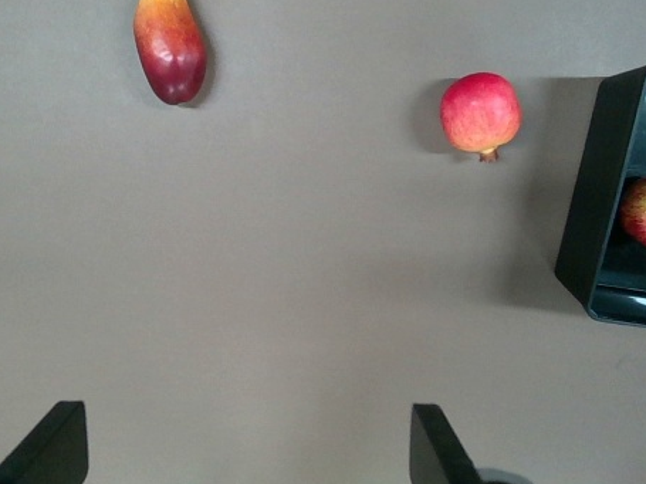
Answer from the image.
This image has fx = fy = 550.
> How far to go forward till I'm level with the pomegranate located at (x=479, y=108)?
14.4 in.
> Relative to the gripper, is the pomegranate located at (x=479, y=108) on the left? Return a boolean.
False
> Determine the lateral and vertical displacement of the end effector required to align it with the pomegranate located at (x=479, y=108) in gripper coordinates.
Right by 7.6 in; up by 5.5 in.
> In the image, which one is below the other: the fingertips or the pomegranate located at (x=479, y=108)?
The fingertips.
